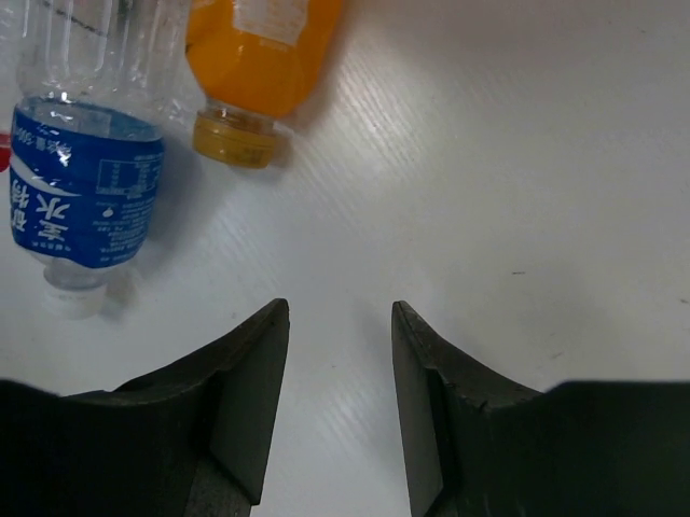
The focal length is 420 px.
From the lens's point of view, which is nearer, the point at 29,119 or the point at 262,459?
the point at 262,459

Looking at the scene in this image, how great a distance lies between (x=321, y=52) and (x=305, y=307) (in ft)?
0.44

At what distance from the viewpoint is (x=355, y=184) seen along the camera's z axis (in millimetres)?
227

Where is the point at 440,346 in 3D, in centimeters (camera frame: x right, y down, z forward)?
(2.0, 2.1, 10.0)

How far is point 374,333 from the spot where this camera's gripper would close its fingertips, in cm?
8.8

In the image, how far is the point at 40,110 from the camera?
0.625ft

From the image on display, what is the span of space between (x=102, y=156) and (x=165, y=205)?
0.209 ft

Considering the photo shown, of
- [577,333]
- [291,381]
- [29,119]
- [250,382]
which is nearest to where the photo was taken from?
[250,382]

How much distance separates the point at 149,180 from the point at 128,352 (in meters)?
0.12

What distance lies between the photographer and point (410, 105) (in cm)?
21.6

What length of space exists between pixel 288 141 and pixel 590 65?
0.505ft

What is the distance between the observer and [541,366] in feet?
0.71

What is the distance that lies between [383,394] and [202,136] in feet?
0.54

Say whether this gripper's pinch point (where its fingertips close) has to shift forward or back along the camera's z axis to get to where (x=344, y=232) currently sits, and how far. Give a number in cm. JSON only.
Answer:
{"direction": "forward", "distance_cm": 8.1}

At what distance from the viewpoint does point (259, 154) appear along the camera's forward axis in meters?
0.21

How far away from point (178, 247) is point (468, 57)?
0.19 m

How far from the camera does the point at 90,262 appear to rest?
8.37 inches

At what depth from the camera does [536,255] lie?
211 mm

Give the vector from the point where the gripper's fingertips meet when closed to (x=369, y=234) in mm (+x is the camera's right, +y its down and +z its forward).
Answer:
(14, -30, 79)

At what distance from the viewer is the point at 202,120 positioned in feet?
0.66

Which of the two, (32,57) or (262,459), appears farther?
(32,57)

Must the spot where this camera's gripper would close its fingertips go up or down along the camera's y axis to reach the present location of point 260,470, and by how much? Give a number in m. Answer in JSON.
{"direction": "down", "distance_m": 0.036}

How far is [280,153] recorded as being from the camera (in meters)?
0.23

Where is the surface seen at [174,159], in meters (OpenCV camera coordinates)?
(-0.106, -0.056, 0.247)

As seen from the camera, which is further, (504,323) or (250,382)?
(504,323)

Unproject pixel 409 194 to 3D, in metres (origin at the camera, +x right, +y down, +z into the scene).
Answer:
(0.028, -0.032, 0.221)

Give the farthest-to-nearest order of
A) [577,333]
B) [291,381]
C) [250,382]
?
[291,381]
[577,333]
[250,382]
